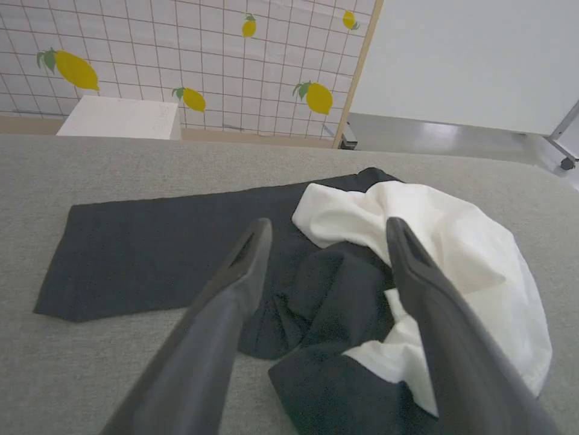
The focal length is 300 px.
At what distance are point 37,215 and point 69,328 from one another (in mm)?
111

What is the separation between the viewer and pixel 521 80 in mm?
1108

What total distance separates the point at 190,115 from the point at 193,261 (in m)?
0.718

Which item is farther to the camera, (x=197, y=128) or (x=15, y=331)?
(x=197, y=128)

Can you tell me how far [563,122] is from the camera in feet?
4.311

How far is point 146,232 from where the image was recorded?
249mm

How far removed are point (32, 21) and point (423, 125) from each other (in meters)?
1.336

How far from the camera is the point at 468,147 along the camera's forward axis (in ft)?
4.201

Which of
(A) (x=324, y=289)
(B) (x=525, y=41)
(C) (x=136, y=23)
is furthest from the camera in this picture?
(B) (x=525, y=41)

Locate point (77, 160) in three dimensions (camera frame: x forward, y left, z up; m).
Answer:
(0.305, 0.209, 0.057)

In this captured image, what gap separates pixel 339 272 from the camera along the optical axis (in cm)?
21.5

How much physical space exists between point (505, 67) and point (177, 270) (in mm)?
1398

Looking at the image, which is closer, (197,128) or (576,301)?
(576,301)

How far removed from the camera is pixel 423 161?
0.424 m

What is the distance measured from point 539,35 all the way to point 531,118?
41.5 cm

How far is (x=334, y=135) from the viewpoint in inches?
37.58

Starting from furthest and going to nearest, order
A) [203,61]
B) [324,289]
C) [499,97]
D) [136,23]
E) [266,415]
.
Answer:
[499,97] → [203,61] → [136,23] → [324,289] → [266,415]

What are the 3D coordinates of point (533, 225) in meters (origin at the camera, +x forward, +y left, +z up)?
(0.357, -0.319, -0.010)

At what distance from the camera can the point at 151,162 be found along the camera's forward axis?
31.8 cm

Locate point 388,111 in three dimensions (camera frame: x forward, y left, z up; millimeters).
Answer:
(1142, -393, 426)

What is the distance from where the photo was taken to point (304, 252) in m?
0.255

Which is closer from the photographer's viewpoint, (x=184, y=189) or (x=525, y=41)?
(x=184, y=189)
